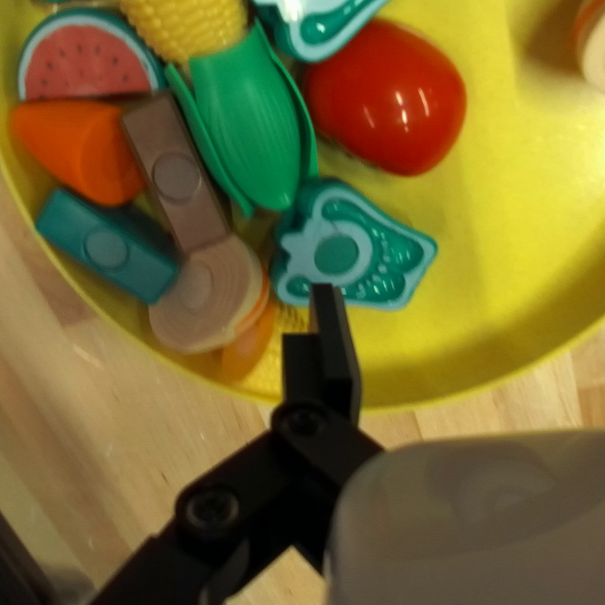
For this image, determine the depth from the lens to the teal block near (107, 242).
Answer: approx. 21.7 cm
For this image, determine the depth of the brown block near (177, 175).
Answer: approx. 20.3 cm
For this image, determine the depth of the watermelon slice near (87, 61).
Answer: approx. 19.3 cm
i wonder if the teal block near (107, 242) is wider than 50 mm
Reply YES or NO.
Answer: NO
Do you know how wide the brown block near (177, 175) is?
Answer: approx. 2.1 cm
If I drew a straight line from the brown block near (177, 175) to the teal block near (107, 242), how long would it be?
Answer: approx. 3.7 cm
